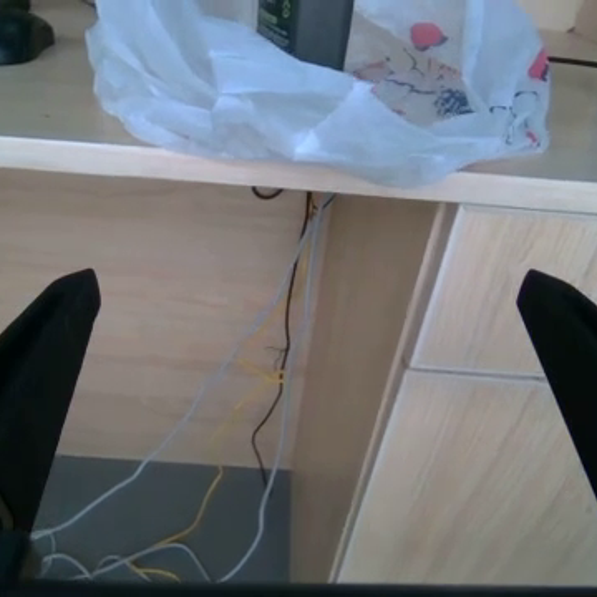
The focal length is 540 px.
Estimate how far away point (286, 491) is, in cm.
115.6
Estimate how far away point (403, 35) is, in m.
0.45
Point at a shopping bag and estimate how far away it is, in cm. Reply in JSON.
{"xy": [291, 100], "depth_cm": 20.5}
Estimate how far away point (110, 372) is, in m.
1.06
